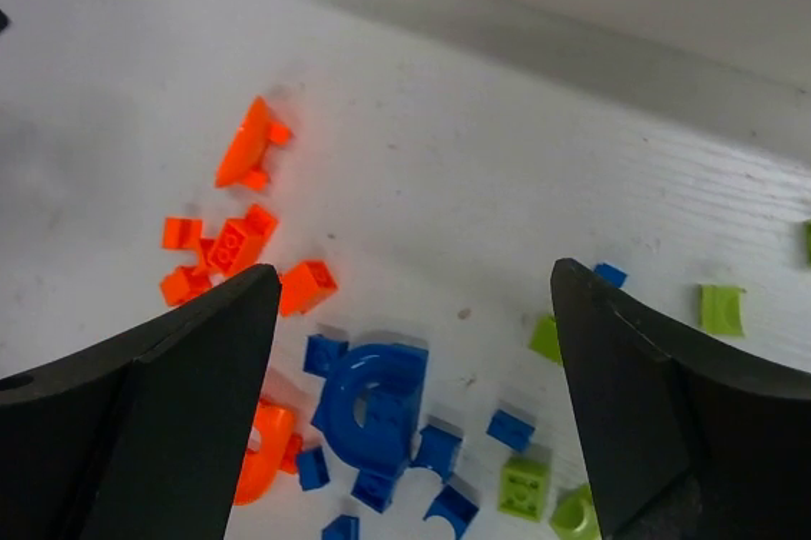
> If I rotate the picture 270 degrees clockwise, is the gripper below or above the orange lego seen at <308, 282>?
Above
> If this photo were rotated 90 degrees clockwise, would the orange lego seen at <308, 282> be below or above the blue lego seen at <515, 433>?
Above
> Which of the blue brick seen at <311, 461> or the orange lego seen at <308, 282> has the larger y coordinate if y increases upward in the image?
The orange lego
> Once the picture is rotated 180 degrees, which would have the smaller top-origin y pixel value, the orange lego seen at <308, 282> or the blue lego seen at <515, 433>?
The blue lego
> Trimming a strip off just one side edge, which side, right or left, would you crop to cut out the blue lego seen at <515, 433> but keep the blue brick seen at <311, 461>?
Right
